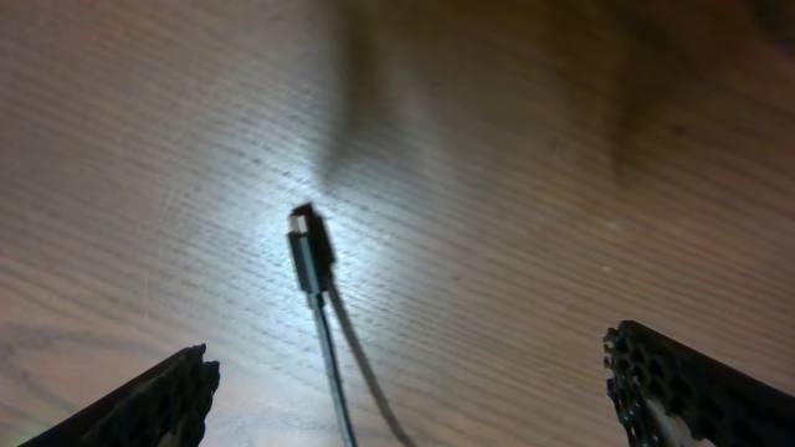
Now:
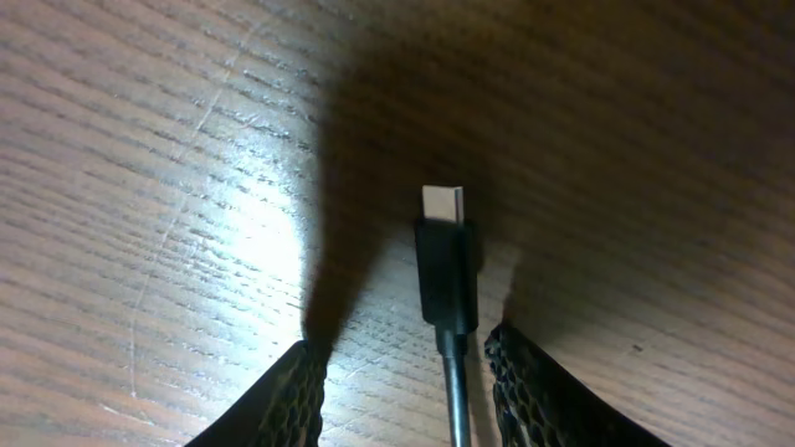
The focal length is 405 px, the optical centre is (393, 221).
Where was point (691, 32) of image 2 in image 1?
[431, 93]
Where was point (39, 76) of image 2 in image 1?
[103, 120]
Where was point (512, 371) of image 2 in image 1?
on the gripper
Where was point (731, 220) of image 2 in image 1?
[485, 194]
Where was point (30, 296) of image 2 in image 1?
[88, 247]
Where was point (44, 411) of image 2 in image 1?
[90, 329]
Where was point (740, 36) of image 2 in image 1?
[457, 94]
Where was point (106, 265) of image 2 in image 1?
[133, 226]
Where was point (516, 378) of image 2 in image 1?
on the gripper
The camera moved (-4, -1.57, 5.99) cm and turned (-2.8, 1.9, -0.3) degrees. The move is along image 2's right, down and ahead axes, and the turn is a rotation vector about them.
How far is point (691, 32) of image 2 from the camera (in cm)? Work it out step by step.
Same point in image 1: (431, 93)
Lens distortion: small
Without the rotation = (431, 93) rotated by (2.8, -1.9, 0.3) degrees = (419, 71)
Disparity in x = 419 - 691 = -272 px
Pixels from centre = 419 - 393 = 26 px
Depth = (focal length * move right - pixels from centre * move ahead) / disparity = (405 * (-4) - 26 * 5.99) / (-272) = (-1620 - 155.74) / (-272) = -1775.74 / (-272) = 6.5 cm
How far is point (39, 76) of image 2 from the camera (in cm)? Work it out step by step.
Same point in image 1: (103, 120)
Lens distortion: small
Without the rotation = (103, 120) rotated by (2.8, -1.9, 0.3) degrees = (79, 94)
Disparity in x = 79 - 39 = 40 px
Pixels from centre = 79 - 393 = -314 px
Depth = (focal length * move right - pixels from centre * move ahead) / disparity = (405 * (-4) - (-314) * 5.99) / 40 = (-1620 - (-1880.86)) / 40 = 260.86 / 40 = 6.5 cm
